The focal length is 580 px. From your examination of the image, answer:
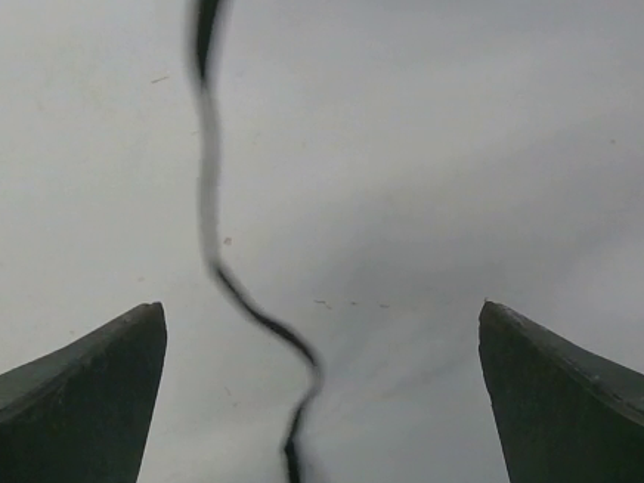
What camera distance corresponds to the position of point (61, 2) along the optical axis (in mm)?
340

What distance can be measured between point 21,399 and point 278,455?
191mm

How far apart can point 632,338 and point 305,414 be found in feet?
0.544

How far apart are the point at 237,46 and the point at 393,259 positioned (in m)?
0.153

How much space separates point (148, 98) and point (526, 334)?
264 mm

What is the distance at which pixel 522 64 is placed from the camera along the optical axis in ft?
1.096

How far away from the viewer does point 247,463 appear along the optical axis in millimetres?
259

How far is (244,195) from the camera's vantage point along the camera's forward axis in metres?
0.302

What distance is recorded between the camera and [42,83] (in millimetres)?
322

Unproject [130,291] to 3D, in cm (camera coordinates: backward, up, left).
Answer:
(-28.4, -2.5, 9.4)

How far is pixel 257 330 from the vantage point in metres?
0.279

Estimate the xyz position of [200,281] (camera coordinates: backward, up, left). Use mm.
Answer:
(-287, -20, 60)

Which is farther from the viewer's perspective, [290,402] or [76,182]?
[76,182]

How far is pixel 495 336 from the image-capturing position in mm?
137

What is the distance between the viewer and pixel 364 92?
0.325 meters

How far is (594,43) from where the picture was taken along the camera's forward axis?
340 mm

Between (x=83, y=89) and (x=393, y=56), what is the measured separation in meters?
0.175

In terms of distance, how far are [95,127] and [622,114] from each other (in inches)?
11.55

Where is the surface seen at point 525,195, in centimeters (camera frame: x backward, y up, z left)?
(-30.7, 2.4, -10.8)

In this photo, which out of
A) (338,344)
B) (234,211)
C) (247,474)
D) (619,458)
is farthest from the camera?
(234,211)

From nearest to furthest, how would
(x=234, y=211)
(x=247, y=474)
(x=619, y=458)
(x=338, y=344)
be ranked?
1. (x=619, y=458)
2. (x=247, y=474)
3. (x=338, y=344)
4. (x=234, y=211)

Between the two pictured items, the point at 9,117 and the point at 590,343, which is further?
the point at 9,117

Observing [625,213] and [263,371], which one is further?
[625,213]
